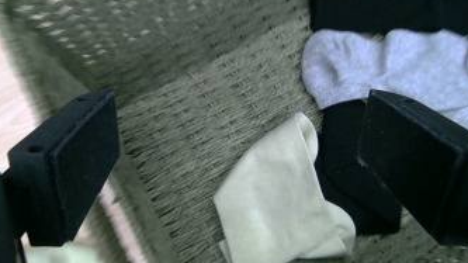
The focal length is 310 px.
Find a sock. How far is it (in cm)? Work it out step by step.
Pixel: (283, 225)
Edge pixels: (250, 148), (295, 257)
Span in pixels = √((295 − 250)² + (257 − 148)²) = 118 px
Actual span ≈ 8.4 cm
Depth = focal length × actual span ÷ span in pixels = 310 × 8.4 ÷ 118 = 22.1 cm
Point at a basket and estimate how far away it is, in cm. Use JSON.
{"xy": [165, 18], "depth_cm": 23.6}
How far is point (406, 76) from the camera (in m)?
0.234
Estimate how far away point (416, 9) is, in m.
0.262
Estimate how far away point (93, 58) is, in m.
0.231
